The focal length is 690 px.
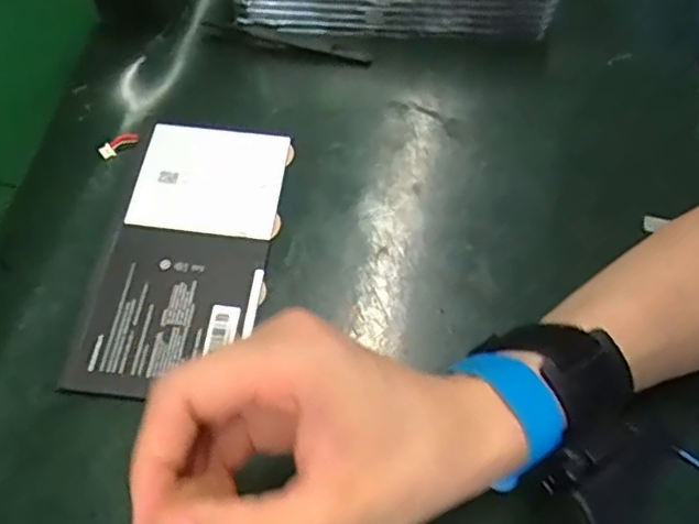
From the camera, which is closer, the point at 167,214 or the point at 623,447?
the point at 623,447

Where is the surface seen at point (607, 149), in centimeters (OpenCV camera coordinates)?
(15.8, -6.9, 42.2)

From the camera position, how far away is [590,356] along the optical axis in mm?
277

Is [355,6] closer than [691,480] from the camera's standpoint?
No

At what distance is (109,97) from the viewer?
42.2cm

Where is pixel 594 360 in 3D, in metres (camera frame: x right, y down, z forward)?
(0.099, 0.040, 0.278)

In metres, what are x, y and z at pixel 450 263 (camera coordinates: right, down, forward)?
(0.056, 0.001, 0.381)

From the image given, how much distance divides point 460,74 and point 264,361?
0.293m

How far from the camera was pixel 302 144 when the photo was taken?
0.415 m

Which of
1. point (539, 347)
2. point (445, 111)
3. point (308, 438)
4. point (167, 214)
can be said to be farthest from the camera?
point (445, 111)

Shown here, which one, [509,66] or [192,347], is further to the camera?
[509,66]

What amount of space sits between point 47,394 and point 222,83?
0.213 metres

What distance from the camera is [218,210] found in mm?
392

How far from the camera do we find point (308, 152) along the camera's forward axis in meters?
0.412

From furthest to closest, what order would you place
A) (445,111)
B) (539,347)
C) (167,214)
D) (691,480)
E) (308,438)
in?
(445,111)
(167,214)
(691,480)
(539,347)
(308,438)

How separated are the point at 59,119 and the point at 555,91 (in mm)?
310

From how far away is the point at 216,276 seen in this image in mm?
373

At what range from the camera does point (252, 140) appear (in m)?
0.417

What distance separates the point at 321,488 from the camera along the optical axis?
22.6cm

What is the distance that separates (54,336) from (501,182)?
10.33 inches

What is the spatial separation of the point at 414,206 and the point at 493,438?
0.170 meters

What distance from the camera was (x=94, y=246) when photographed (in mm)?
378

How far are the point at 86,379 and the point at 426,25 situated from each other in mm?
300
